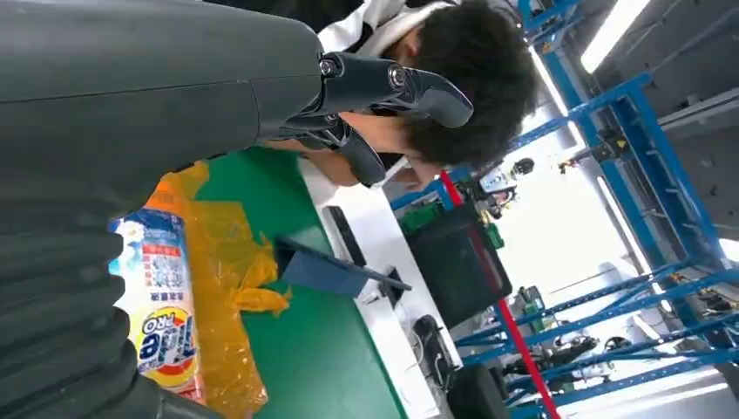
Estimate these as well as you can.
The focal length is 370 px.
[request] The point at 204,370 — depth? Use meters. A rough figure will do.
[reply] 0.38 m.
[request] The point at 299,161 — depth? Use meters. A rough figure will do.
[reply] 0.86 m.
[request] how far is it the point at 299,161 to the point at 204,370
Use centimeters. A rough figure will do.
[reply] 56 cm.
